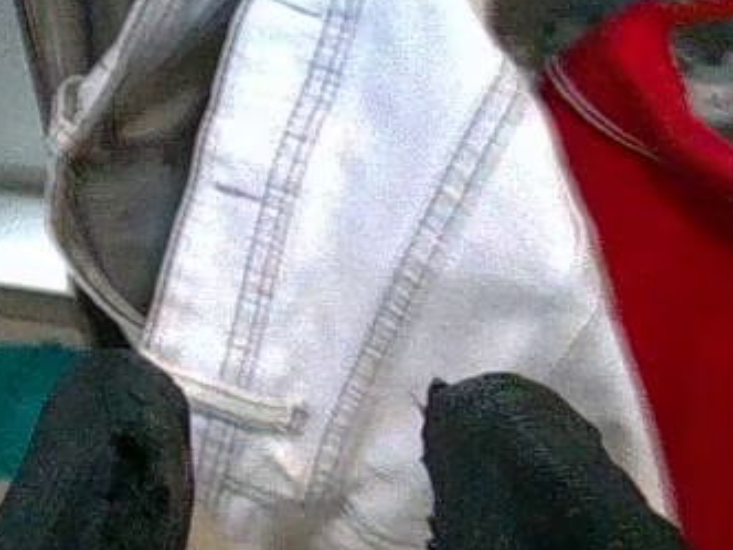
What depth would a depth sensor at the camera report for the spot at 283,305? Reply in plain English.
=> From the lens, the spot at 283,305 is about 257 mm away.
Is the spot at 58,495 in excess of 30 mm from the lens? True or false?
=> true
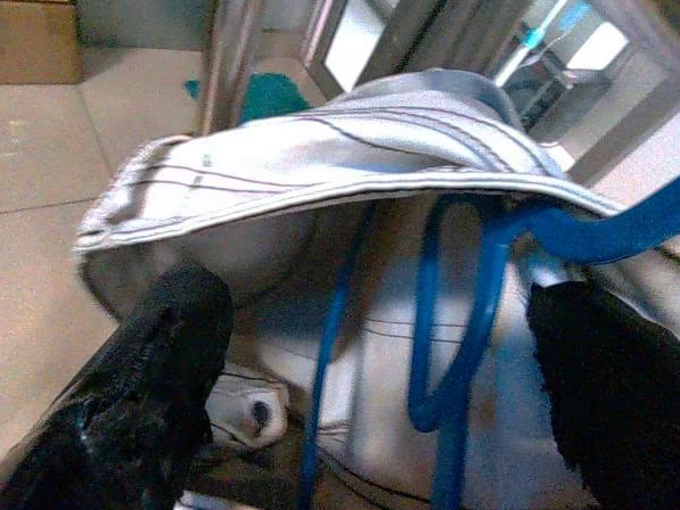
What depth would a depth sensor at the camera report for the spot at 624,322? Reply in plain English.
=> From the lens, the spot at 624,322 is about 74 mm away.
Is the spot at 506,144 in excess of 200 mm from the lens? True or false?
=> false
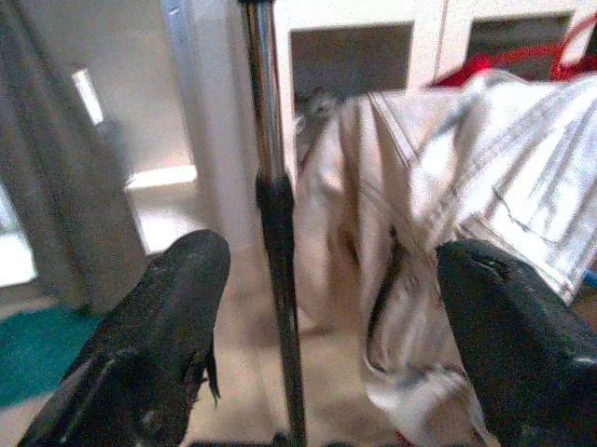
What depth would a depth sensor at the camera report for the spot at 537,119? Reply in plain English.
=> From the lens, the spot at 537,119 is about 216 mm away.
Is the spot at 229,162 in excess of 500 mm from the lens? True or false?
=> true
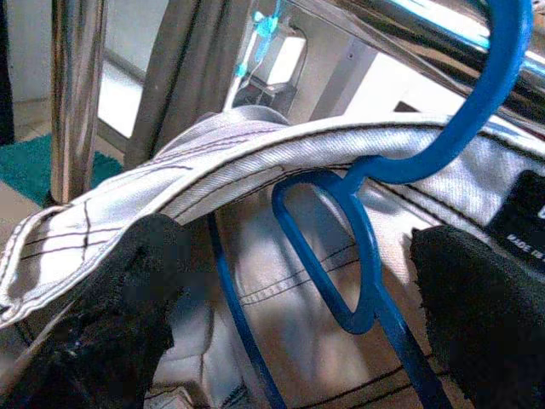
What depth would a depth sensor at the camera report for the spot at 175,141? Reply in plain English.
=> From the lens, the spot at 175,141 is about 196 mm away.
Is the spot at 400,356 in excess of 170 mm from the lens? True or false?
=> false
